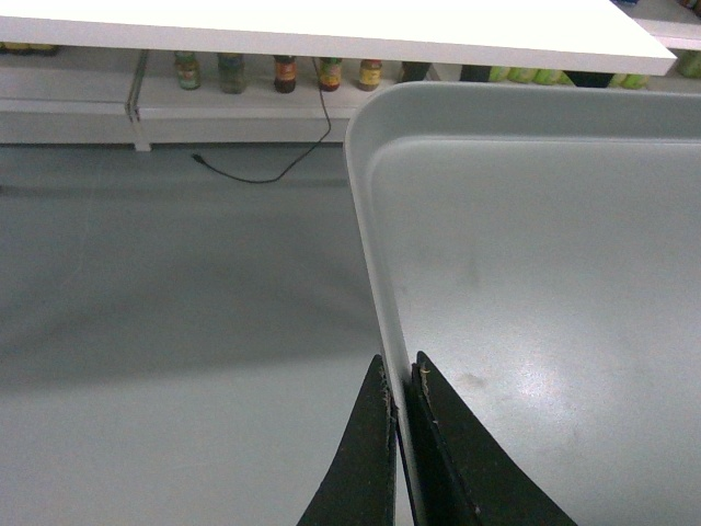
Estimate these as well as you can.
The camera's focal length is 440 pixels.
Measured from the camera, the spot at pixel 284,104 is 52 in away.
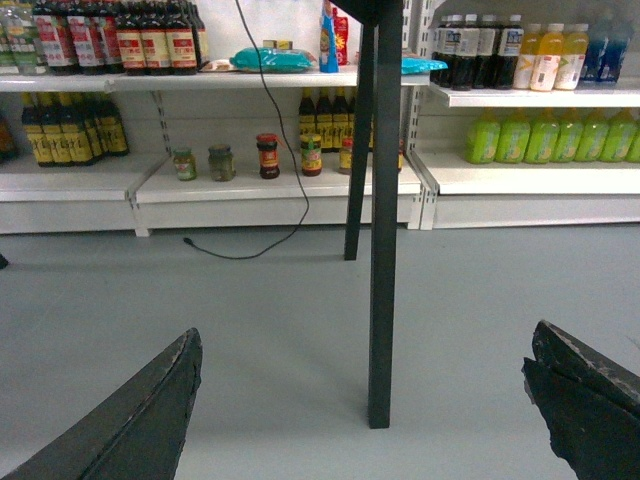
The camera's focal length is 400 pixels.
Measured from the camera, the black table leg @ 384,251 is 25 in away.
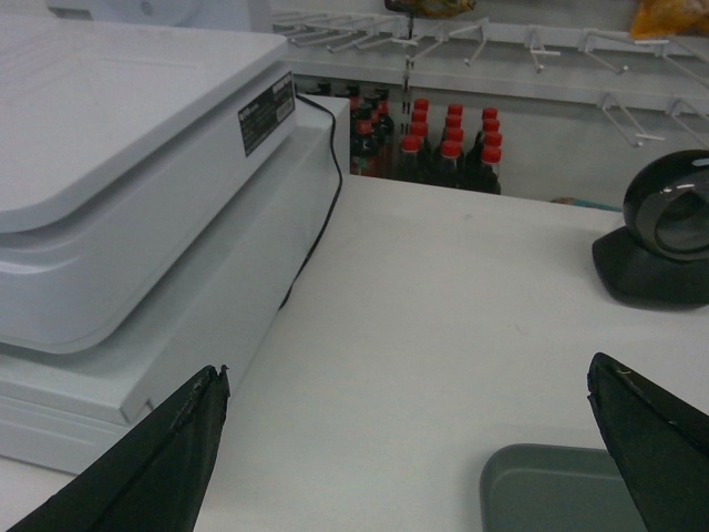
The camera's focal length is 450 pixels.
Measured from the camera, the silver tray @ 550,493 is 11 in away.
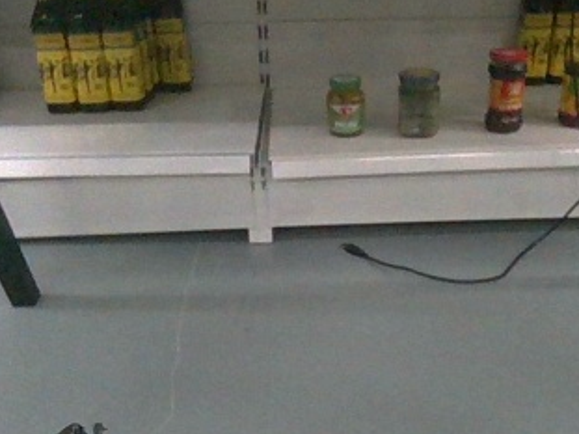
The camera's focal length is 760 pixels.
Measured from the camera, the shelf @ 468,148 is 50 in away.
